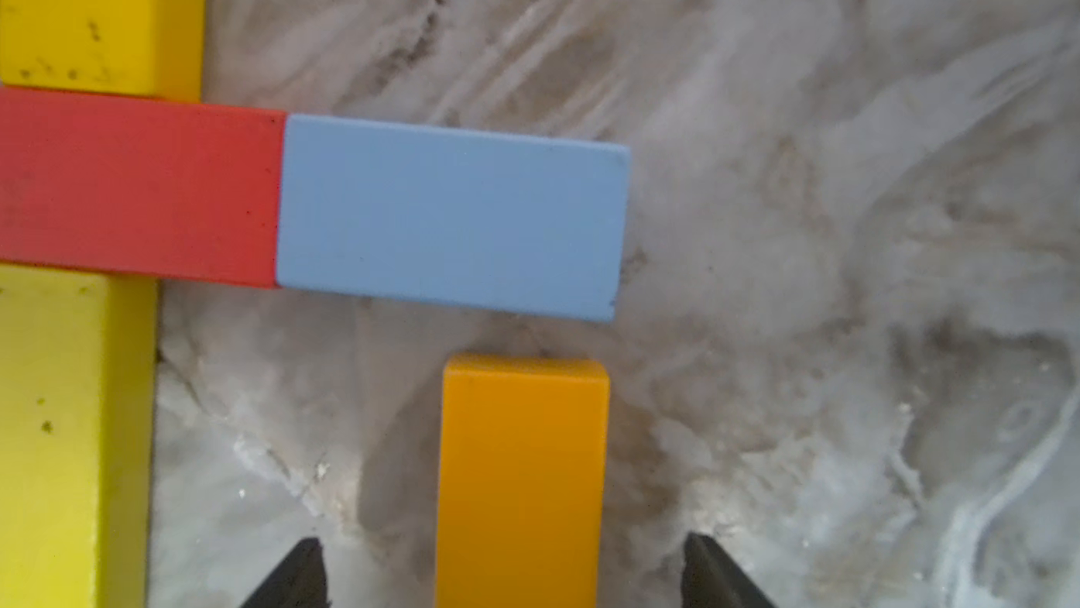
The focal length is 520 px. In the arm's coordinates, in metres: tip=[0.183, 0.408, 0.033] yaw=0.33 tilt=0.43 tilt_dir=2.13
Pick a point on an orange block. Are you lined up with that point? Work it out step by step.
Orange block: pixel (520, 434)
Where the gripper would land: (511, 565)
Offset right in the image ≈ 0.002 m
Offset up in the image ≈ 0.024 m
Image right, in the arm's axes = (cos(yaw), sin(yaw)) = (cos(0.33), sin(0.33)) = (0.946, 0.324)
Image up, in the arm's axes = (-sin(yaw), cos(yaw)) = (-0.324, 0.946)
Move = offset right × image right + offset up × image up = 0.002 × (0.946, 0.324) + 0.024 × (-0.324, 0.946) = (-0.006, 0.023) m
New position = tip + move = (0.183, 0.408) + (-0.006, 0.023) = (0.177, 0.431) m
Length of the move = √((-0.006)² + 0.023²) = 0.024 m
Lined up (within 0.02 m)? 0.024 ≥ 0.02, so no
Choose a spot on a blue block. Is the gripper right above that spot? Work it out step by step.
Blue block: pixel (451, 217)
Where the gripper would land: (511, 565)
Offset right in the image ≈ -0.009 m
Offset up in the image ≈ 0.059 m
Image right, in the arm's axes = (cos(yaw), sin(yaw)) = (cos(0.33), sin(0.33)) = (0.946, 0.324)
Image up, in the arm's axes = (-sin(yaw), cos(yaw)) = (-0.324, 0.946)
Move = offset right × image right + offset up × image up = -0.009 × (0.946, 0.324) + 0.059 × (-0.324, 0.946) = (-0.028, 0.053) m
New position = tip + move = (0.183, 0.408) + (-0.028, 0.053) = (0.155, 0.461) m
Length of the move = √((-0.028)² + 0.053²) = 0.060 m
Lined up (within 0.02 m)? 0.060 ≥ 0.02, so no
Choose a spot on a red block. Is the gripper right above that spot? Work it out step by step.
Red block: pixel (121, 186)
Where the gripper would land: (511, 565)
Offset right in the image ≈ -0.068 m
Offset up in the image ≈ 0.063 m
Image right, in the arm's axes = (cos(yaw), sin(yaw)) = (cos(0.33), sin(0.33)) = (0.946, 0.324)
Image up, in the arm's axes = (-sin(yaw), cos(yaw)) = (-0.324, 0.946)
Move = offset right × image right + offset up × image up = -0.068 × (0.946, 0.324) + 0.063 × (-0.324, 0.946) = (-0.085, 0.038) m
New position = tip + move = (0.183, 0.408) + (-0.085, 0.038) = (0.098, 0.446) m
Length of the move = √((-0.085)² + 0.038²) = 0.093 m
Lined up (within 0.02 m)? 0.093 ≥ 0.02, so no
